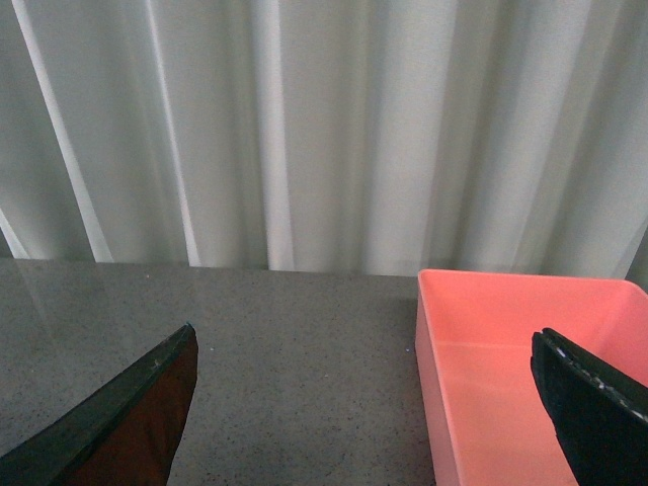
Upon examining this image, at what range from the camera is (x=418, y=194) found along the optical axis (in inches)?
23.58

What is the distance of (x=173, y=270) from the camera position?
661mm

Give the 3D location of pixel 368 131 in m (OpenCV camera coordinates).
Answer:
(0.062, -0.167, 0.574)

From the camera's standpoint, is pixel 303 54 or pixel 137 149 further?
pixel 137 149

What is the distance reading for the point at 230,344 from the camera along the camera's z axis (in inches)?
20.28

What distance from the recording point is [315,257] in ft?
2.182

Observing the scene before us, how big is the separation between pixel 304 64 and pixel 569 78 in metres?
0.322

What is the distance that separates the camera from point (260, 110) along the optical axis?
0.552 meters

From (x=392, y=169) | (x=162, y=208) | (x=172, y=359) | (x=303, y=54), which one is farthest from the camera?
(x=162, y=208)

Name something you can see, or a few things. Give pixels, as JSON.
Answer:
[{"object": "pink bin", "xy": [527, 279]}]

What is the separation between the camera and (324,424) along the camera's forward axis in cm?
41.5

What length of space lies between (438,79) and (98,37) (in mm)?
446

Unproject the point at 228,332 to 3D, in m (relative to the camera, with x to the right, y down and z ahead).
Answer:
(-0.127, 0.112, 0.534)

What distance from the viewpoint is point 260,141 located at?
0.578 metres

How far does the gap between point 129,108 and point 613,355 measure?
0.725 metres

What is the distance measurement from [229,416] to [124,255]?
0.391 metres

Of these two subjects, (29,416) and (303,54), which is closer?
(29,416)

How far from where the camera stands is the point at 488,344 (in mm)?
518
